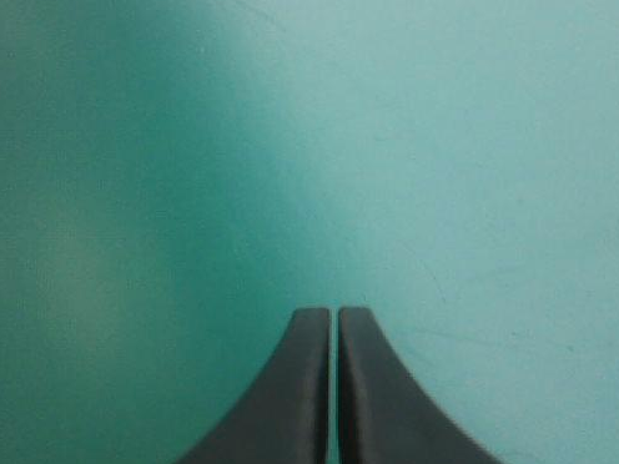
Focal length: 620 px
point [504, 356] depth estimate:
0.226 m
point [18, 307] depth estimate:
0.277 m
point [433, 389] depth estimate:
0.228 m
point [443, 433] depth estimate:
0.077 m
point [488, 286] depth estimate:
0.238 m
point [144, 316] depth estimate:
0.263 m
